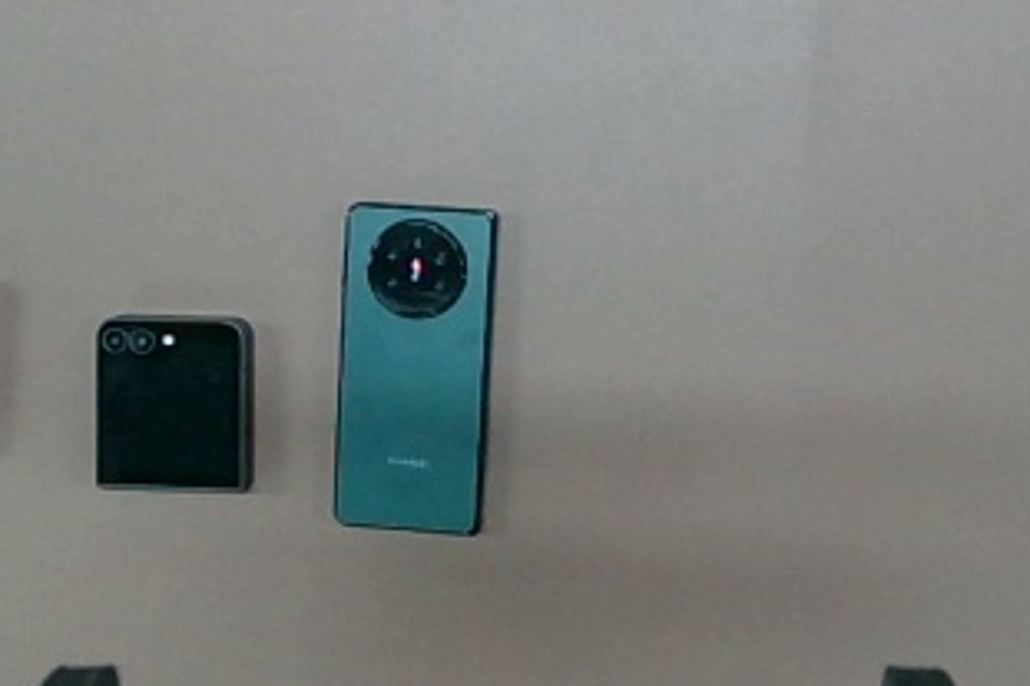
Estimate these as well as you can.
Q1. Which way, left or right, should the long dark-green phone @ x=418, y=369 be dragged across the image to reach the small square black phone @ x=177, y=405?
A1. left

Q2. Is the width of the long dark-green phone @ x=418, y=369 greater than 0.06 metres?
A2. yes

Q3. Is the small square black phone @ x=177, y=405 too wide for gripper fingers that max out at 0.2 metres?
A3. no

